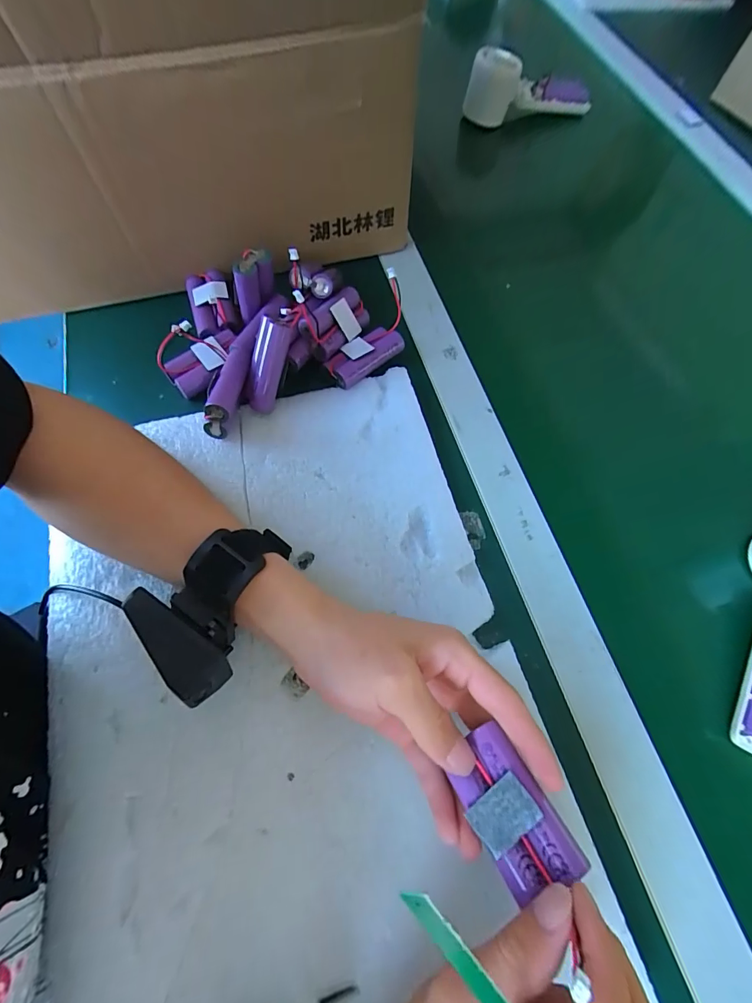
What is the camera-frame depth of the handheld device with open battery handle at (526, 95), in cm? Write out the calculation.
Edges: (468, 81), (588, 112)
Real size parallel to the image plane ≈ 15.6 cm
Apparent size = sqrt((588 - 468)^2 + (112 - 81)^2) = 124 px
Focal length ≈ 420 px
Distance = focal length * real size / apparent size = 420 * 15.6 / 124 = 52.8 cm
